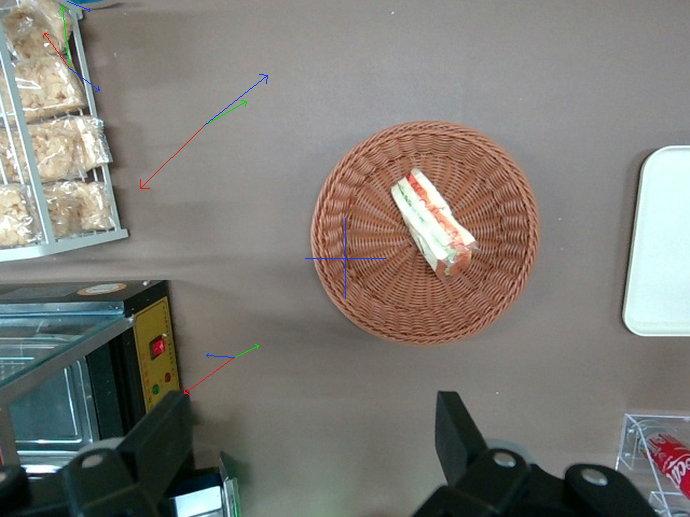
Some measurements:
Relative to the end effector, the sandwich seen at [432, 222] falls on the right.
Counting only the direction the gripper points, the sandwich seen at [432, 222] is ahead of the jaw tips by 34.4 centimeters.
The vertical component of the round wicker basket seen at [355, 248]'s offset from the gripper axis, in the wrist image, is 0.2 centimeters up.
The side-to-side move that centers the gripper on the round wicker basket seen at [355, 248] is 2.5 centimeters right.
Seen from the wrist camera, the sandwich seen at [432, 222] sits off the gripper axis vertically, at 4.6 centimeters up.
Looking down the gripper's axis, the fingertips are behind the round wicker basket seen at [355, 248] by 44.0 centimeters.
